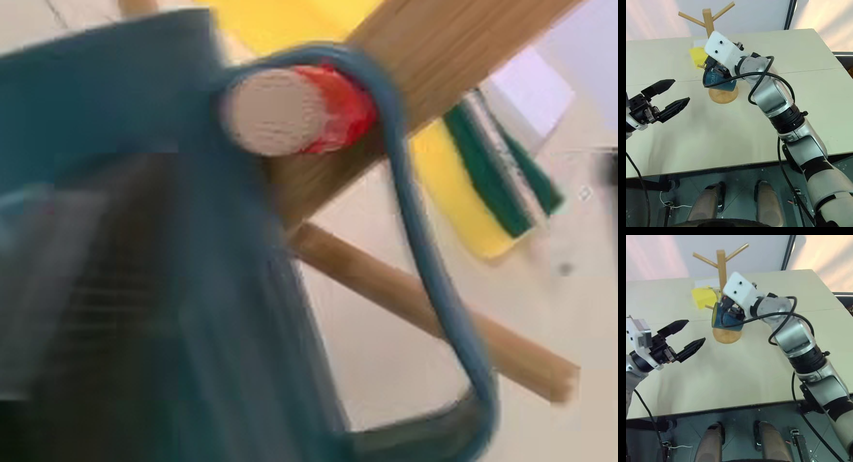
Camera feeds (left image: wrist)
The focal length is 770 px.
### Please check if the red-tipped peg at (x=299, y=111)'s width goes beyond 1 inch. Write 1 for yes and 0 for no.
0

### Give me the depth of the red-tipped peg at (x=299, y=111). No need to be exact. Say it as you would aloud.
Four inches

